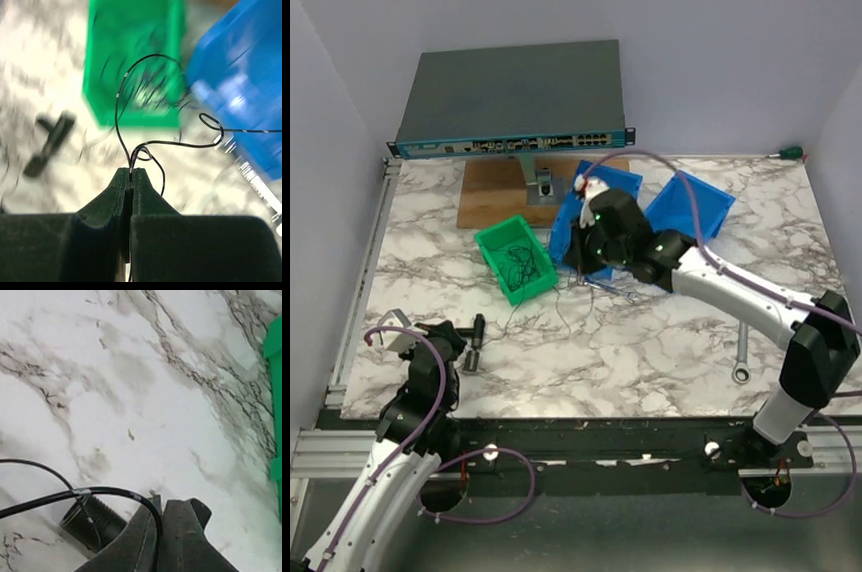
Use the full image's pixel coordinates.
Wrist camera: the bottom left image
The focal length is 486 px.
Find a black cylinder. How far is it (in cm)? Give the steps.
Position in the image: (93, 520)
Endpoints: (79, 540), (107, 507)
Apparent size = sqrt((107 - 79)^2 + (540 - 507)^2) = 43 px
True size ≈ 1.9 cm
Distance from the camera = focal length * true size / apparent size = 486 * 1.9 / 43 = 21.5 cm
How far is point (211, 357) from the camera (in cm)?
31.6
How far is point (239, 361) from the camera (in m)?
0.329
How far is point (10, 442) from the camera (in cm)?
22.4
